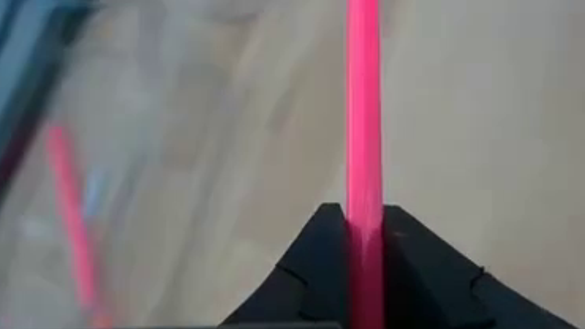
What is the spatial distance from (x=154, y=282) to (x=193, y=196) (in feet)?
0.202

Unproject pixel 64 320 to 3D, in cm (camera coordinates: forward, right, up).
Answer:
(36.4, -15.7, -10.7)

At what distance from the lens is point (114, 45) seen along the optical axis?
0.402 meters

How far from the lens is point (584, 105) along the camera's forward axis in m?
0.276

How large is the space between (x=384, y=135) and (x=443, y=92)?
4.4 centimetres

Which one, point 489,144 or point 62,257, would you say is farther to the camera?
point 62,257

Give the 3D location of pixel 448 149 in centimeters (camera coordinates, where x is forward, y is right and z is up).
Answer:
(29.7, 9.2, 0.9)

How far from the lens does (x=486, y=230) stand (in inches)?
11.05

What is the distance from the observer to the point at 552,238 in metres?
0.268

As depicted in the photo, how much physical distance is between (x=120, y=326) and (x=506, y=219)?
25.4 cm

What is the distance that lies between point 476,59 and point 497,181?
0.075m

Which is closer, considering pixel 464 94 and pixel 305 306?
pixel 305 306

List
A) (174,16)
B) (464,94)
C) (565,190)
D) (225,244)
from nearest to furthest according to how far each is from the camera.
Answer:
(565,190) → (464,94) → (225,244) → (174,16)

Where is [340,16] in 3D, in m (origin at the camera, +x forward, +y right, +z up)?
(0.340, 0.033, 0.099)

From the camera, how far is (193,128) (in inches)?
14.21

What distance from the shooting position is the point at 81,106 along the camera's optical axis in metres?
0.399

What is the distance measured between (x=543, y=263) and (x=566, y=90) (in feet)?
0.321

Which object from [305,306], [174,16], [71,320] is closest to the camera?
[305,306]

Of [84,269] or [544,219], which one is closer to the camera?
[544,219]

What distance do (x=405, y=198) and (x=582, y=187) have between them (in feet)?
0.314

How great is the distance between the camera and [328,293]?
0.069 meters

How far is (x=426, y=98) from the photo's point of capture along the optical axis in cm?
30.8

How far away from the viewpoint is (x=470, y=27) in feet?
1.010
